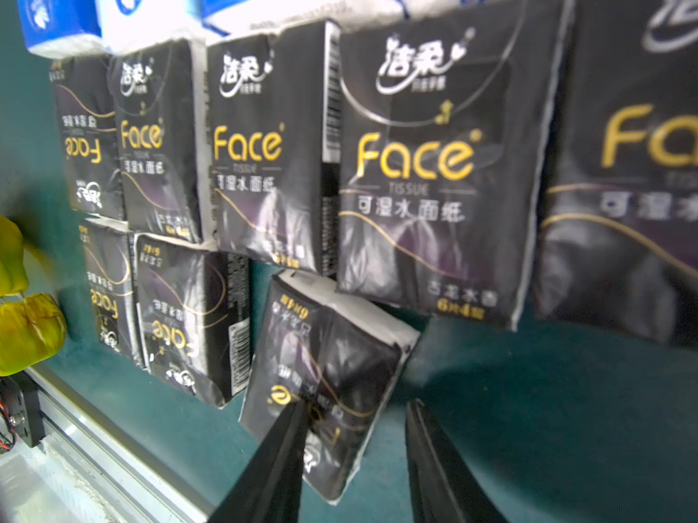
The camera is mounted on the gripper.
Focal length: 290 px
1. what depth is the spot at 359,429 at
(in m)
0.088 m
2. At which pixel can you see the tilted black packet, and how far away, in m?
329,358, 0.088 m
